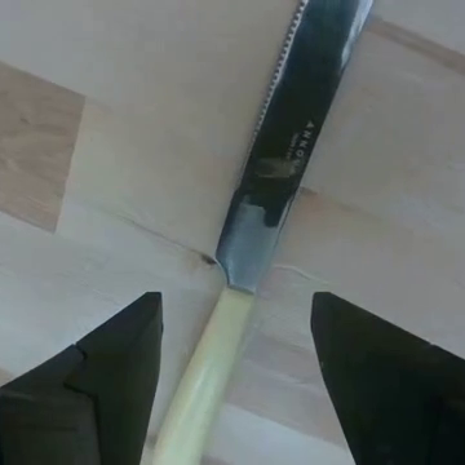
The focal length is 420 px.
Direction to move the gripper sideways, toward the dark blade located at (330, 20): right.
With the pale handle located at (200, 392) as reference, camera depth of the dark blade located at (330, 20): closer.
Which way the pale handle located at (200, 392) moves to reach the dark blade located at (330, 20), left or right in the image: right.
Toward the dark blade located at (330, 20), the pale handle located at (200, 392) must move in the image in this vertical direction: up.
